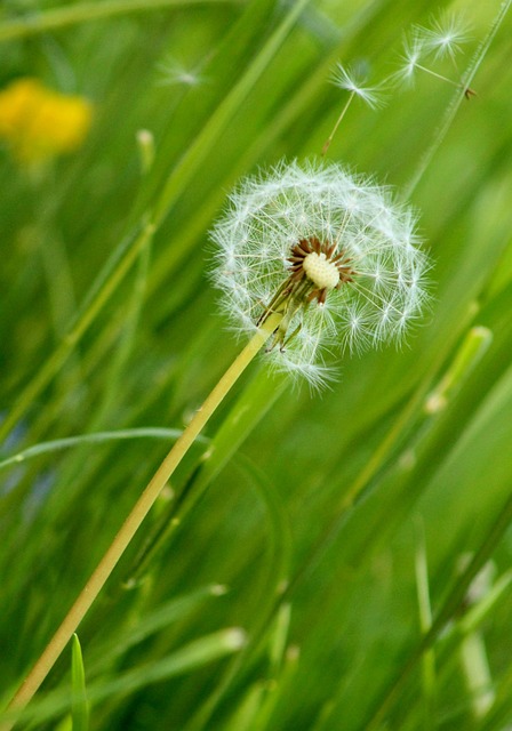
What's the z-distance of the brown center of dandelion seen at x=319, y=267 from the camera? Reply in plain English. The distance between the lens and the brown center of dandelion seen at x=319, y=267 is 28.0cm.
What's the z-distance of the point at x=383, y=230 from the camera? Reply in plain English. The distance between the lens and the point at x=383, y=230 is 32.1cm.
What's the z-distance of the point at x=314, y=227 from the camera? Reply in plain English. The distance between the lens and the point at x=314, y=227 is 31.6cm.
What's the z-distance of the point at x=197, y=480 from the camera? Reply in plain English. The distance between the lens and the point at x=197, y=480 is 31.6cm.
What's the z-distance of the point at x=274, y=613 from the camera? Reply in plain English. The distance between the lens and the point at x=274, y=613 is 38.5cm.
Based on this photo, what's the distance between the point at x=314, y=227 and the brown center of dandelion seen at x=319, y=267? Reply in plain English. The point at x=314, y=227 and the brown center of dandelion seen at x=319, y=267 sit about 3.7cm from each other.
